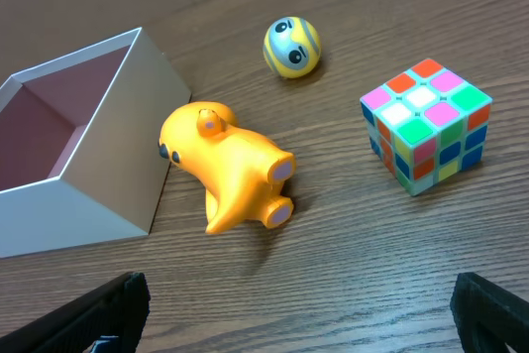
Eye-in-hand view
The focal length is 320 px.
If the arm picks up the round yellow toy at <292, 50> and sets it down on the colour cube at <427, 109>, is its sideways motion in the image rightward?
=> yes
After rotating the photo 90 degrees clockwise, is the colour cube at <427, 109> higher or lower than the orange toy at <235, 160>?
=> lower
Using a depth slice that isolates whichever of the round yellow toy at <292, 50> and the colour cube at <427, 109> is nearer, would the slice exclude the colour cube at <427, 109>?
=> no
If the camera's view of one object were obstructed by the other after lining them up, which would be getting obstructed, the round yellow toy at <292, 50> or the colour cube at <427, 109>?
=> the round yellow toy
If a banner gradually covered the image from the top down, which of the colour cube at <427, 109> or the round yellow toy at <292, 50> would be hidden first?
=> the round yellow toy
